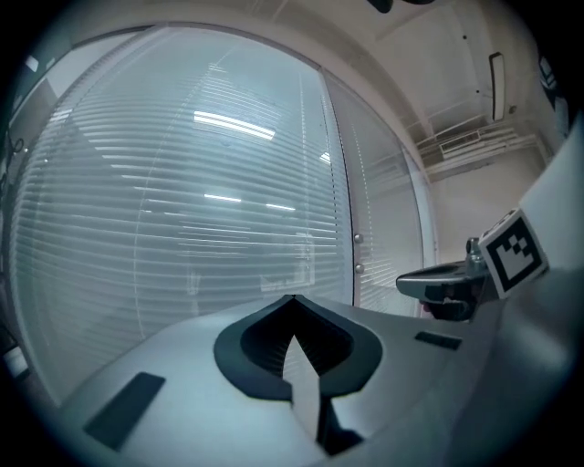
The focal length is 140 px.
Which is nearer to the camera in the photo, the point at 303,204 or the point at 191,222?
the point at 191,222

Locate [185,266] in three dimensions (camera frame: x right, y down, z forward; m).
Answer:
(-0.189, 0.063, 0.205)

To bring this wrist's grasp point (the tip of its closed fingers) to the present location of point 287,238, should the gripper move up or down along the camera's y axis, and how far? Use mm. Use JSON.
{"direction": "up", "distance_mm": 37}

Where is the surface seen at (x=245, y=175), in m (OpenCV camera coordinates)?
(-0.104, -0.124, 0.283)

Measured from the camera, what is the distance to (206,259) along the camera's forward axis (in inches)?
8.87

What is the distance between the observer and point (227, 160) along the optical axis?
0.267 meters

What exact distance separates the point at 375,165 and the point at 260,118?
0.627 m

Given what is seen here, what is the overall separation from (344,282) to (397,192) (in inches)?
29.52

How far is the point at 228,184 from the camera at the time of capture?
0.263m

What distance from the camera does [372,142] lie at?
69.6 centimetres

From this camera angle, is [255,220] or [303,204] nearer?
[255,220]

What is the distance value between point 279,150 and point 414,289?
0.410 m

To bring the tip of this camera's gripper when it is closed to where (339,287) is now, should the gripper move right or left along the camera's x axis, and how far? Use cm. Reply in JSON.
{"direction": "right", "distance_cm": 13.1}

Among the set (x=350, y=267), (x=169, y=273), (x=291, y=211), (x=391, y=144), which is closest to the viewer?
(x=169, y=273)

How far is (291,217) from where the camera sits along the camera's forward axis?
32.7 cm

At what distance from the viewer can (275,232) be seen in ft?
0.987

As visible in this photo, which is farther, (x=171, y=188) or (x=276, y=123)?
(x=276, y=123)

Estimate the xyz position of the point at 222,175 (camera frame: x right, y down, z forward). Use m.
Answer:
(-0.146, -0.117, 0.258)

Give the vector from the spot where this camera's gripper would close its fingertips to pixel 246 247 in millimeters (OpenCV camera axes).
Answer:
(-99, -21, 156)

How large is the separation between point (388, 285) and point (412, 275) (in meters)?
0.487

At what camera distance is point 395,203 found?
688 millimetres

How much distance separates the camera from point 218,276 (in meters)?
0.231

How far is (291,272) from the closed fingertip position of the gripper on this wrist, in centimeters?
20.0

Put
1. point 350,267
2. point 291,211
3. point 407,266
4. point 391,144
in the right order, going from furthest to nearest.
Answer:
1. point 391,144
2. point 407,266
3. point 350,267
4. point 291,211

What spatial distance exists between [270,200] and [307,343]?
0.908 feet

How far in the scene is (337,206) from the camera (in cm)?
41.4

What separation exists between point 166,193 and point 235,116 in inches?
10.42
